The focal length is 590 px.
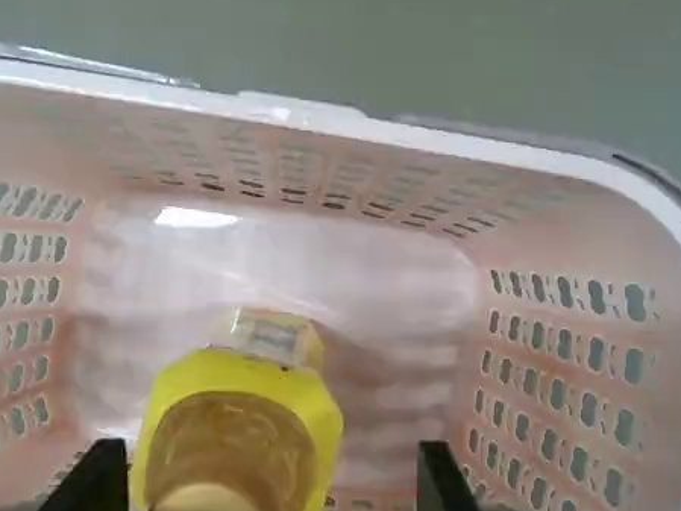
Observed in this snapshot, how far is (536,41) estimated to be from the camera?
1.176 feet

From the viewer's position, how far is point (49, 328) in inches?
12.30

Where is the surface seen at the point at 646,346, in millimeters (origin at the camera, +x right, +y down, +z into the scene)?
(106, 32, 209)

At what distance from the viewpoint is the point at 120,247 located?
0.332 metres

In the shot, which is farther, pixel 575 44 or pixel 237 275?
pixel 575 44

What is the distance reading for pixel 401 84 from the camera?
353mm

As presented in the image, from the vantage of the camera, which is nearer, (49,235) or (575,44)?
(49,235)

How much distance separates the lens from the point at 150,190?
1.069ft

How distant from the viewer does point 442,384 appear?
1.143 feet

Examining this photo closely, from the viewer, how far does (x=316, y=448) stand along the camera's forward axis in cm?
16.1

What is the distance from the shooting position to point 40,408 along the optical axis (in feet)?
1.012

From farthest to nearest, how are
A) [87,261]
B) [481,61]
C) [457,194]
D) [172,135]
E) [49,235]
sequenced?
1. [481,61]
2. [87,261]
3. [49,235]
4. [457,194]
5. [172,135]

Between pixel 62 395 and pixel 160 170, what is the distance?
0.484ft

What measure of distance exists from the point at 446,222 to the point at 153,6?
0.212 meters

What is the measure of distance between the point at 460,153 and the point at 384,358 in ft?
0.617

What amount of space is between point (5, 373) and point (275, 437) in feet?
0.630

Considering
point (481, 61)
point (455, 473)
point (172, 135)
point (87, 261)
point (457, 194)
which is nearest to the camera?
point (455, 473)

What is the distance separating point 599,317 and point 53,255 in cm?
26.5

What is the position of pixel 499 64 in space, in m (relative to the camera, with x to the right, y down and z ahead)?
(0.094, -0.114, 0.357)

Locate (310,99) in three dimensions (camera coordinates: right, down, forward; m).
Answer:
(-0.018, -0.092, 0.349)

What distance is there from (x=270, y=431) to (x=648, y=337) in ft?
0.449

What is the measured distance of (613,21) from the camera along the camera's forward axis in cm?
36.2

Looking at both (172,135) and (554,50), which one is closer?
(172,135)
